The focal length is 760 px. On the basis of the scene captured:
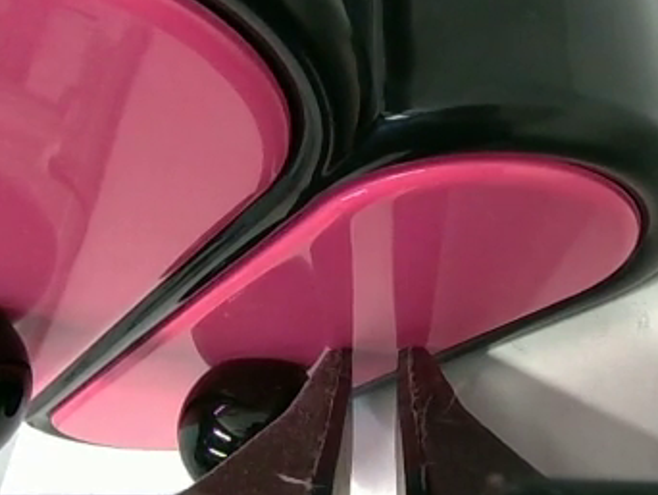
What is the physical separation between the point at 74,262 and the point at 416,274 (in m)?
0.050

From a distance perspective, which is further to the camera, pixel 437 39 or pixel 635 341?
pixel 635 341

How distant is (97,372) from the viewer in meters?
0.159

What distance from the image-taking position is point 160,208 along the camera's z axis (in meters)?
0.098

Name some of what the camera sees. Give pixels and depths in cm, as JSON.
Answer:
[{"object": "bottom drawer", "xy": [501, 243], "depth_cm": 10.6}]

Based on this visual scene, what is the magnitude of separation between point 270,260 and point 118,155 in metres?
0.031

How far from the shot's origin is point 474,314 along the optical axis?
12.8 cm

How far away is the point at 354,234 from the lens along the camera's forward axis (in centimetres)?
10.4

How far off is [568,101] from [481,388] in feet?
0.247

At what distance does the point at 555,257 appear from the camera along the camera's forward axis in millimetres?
109

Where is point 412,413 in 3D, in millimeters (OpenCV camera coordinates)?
(12, 23, 107)

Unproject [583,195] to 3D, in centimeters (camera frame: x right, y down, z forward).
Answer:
(3.3, -0.7, 9.5)

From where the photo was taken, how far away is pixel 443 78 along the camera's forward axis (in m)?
0.089

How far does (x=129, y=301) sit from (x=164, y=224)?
2.7 centimetres

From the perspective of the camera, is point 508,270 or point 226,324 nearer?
point 508,270

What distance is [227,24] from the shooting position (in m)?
0.073

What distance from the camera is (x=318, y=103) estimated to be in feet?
0.271

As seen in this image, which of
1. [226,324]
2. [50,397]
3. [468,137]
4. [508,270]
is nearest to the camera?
[468,137]
